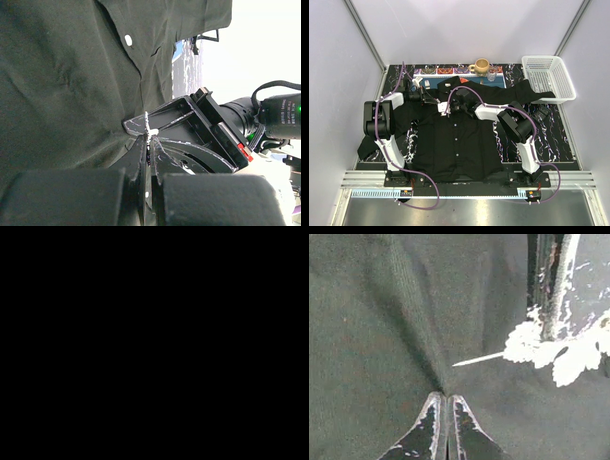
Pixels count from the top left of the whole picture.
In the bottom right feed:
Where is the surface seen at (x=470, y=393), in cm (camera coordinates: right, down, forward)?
(0.5, 2.4, 22.0)

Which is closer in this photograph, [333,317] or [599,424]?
[333,317]

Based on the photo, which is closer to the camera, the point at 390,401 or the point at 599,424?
the point at 390,401

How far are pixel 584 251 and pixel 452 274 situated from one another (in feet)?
0.372

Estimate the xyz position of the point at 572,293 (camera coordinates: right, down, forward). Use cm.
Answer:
(3.0, -1.4, 11.6)

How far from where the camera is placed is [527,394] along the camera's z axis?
0.780ft

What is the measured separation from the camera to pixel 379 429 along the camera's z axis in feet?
0.628

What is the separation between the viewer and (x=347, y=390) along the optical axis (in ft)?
0.614

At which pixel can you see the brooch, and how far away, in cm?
(561, 347), 12.9 cm

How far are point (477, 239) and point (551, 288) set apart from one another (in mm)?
118

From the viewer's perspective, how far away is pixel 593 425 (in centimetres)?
25.2

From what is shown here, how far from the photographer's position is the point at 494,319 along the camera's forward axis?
22.8 cm

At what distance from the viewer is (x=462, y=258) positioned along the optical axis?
0.730 feet

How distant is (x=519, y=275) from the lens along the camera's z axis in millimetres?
239

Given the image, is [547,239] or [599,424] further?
[599,424]

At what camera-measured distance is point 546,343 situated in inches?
4.99

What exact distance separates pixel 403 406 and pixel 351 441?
29 mm
